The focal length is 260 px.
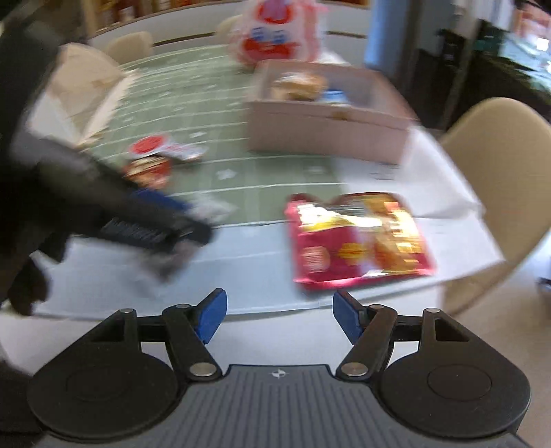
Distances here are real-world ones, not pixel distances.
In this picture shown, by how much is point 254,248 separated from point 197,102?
12.87 inches

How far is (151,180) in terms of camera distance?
0.248m

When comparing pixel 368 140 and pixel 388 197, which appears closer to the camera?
pixel 388 197

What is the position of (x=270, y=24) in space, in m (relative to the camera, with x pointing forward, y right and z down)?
(0.399, -0.018, -0.430)

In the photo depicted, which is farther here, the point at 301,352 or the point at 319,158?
the point at 319,158

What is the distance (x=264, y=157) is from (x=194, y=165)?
8.3 cm

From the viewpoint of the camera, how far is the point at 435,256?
0.216 metres

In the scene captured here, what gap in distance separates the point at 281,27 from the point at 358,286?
19.93 inches

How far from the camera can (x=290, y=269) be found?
0.207 m

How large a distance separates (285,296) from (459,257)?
7.04 inches

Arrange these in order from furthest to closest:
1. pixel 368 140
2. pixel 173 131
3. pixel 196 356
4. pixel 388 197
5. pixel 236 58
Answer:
1. pixel 236 58
2. pixel 173 131
3. pixel 368 140
4. pixel 388 197
5. pixel 196 356

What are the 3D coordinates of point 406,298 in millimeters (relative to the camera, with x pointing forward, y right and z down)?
(191, 106, 54)

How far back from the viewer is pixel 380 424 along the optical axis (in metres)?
0.038

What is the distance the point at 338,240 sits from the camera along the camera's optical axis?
0.208 meters

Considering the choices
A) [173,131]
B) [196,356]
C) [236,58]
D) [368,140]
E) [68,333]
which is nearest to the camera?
[196,356]

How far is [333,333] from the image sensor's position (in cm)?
17.5

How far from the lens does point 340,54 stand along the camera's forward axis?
3.947 ft

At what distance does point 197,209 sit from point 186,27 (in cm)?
141.3

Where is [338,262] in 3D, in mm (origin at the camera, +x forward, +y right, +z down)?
(199, 47, 23)

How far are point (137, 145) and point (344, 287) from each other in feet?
0.999

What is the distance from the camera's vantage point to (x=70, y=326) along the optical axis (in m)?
0.162

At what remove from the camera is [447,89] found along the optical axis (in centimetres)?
162.1
